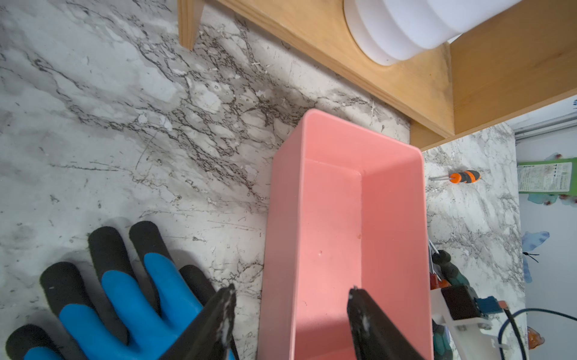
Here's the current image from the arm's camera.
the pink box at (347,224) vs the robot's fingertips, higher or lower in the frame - Higher.
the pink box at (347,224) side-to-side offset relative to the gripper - 7.7cm right.
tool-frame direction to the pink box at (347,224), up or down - Down.
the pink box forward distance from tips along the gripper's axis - 15.7cm.
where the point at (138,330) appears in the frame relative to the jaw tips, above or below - Below.
